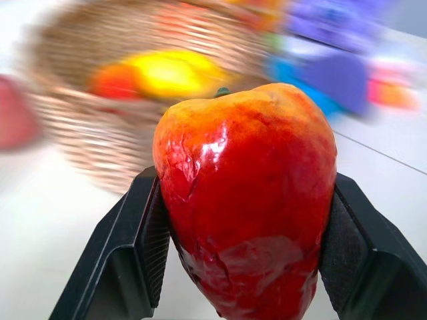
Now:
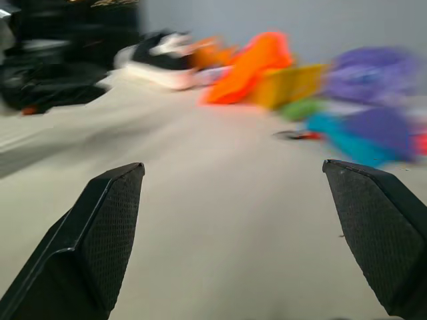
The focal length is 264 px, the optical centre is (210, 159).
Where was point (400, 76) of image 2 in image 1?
[371, 11]
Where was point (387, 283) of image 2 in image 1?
on the gripper
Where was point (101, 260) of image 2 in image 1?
on the gripper
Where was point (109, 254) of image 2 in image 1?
on the gripper
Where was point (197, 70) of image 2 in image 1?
out of view
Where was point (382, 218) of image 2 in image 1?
on the gripper
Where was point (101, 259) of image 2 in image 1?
on the gripper
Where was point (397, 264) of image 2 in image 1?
on the gripper
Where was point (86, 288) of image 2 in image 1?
on the gripper
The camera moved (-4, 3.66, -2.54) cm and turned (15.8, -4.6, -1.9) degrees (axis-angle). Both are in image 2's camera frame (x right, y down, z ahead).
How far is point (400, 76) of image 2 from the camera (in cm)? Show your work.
Match in image 1: (371, 11)
Lens distortion: small
With the camera's turn undone = (371, 11) rotated by (-15.8, 4.6, 1.9) degrees = (386, 96)
Disparity in y = 96 - 76 = 20 px
Pixels from centre = 96 - 159 = -63 px
Depth = (focal length * move down - pixels from centre * move ahead) / disparity = (264 * 3.66 - (-63) * (-2.54)) / 20 = (966.24 - 160.02) / 20 = 806.22 / 20 = 40.3 cm
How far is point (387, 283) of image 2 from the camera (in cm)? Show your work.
Match in image 1: it moves with the camera, so can't triangulate
Depth: about 6.7 cm
